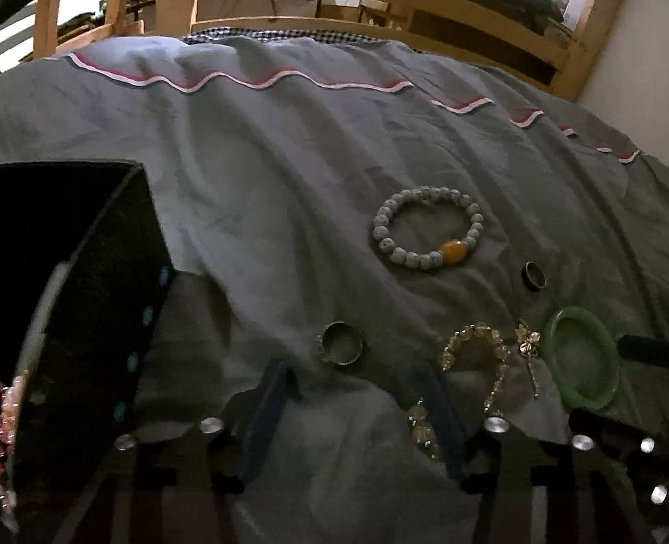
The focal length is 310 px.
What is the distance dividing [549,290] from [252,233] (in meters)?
0.188

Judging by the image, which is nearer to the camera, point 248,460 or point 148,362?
point 248,460

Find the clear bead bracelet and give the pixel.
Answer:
(478, 361)

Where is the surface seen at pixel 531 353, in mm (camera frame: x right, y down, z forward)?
(112, 45, 143)

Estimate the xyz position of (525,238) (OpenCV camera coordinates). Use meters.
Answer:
(0.132, -0.026, 0.182)

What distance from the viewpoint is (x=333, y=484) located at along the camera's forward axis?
93mm

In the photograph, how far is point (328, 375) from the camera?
0.121 m

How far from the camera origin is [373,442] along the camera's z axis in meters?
0.105

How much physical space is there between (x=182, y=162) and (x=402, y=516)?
0.726 feet

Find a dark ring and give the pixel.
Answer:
(342, 343)

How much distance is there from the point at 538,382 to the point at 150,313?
19.6 centimetres

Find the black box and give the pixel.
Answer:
[87, 286]

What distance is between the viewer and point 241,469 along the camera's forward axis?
0.064 metres

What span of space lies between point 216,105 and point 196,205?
108 millimetres

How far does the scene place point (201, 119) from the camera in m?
0.198

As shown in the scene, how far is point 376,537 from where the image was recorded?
7.9cm

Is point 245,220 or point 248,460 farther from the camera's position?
point 245,220

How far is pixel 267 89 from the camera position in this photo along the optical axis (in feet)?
0.761

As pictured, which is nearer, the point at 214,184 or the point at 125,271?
the point at 125,271

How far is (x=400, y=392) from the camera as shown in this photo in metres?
0.121
